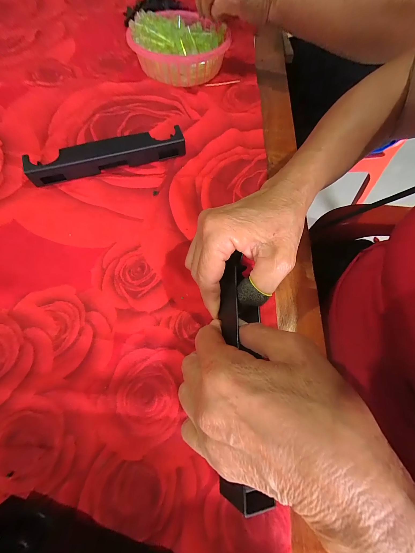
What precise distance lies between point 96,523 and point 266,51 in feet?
2.374

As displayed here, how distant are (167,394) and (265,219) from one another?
16.0 cm

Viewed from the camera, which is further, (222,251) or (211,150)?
(211,150)

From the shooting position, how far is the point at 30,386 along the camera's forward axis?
0.175 m

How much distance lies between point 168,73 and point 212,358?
436 mm

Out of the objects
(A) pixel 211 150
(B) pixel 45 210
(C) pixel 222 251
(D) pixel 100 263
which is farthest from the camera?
(A) pixel 211 150

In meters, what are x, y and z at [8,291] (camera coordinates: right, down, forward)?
(-0.194, 0.015, 0.211)

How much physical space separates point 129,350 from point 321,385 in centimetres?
15.2

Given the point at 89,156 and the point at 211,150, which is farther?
the point at 211,150

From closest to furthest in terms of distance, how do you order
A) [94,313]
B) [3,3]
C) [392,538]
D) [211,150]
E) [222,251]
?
[392,538]
[222,251]
[94,313]
[211,150]
[3,3]

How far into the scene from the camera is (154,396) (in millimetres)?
176

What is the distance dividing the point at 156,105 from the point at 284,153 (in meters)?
0.218

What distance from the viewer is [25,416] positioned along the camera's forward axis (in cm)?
16.8

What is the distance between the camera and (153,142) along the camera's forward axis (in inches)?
11.00

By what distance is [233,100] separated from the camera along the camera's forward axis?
359 mm

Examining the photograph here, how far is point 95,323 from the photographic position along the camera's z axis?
0.664 feet

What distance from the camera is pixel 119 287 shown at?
22.0 centimetres

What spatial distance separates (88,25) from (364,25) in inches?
20.68

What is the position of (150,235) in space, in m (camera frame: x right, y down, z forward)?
(-0.065, -0.047, 0.245)

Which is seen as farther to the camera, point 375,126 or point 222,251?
point 375,126

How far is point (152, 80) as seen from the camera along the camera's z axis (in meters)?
0.363

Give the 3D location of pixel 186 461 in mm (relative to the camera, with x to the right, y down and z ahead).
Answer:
(-16, 138, 162)

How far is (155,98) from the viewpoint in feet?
1.161
